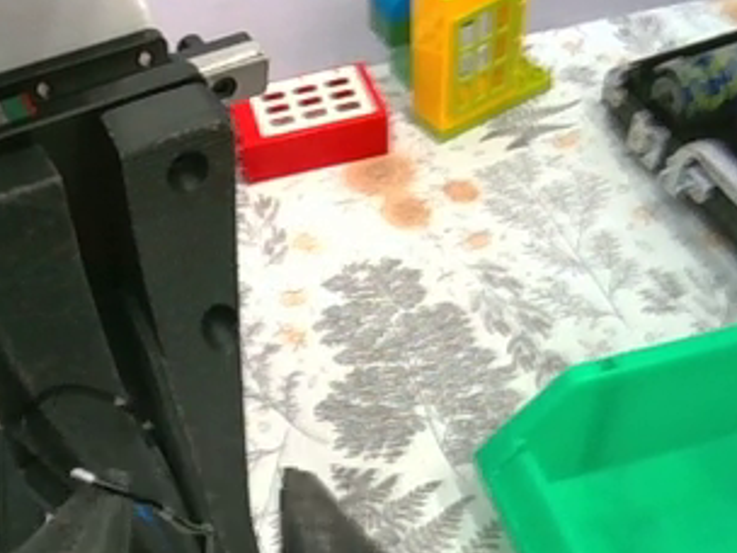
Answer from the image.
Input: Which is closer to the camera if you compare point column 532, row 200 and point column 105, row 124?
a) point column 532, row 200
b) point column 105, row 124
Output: b
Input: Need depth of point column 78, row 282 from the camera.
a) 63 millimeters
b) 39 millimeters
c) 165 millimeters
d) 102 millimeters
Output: c
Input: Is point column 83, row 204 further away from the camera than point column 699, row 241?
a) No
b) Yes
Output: a
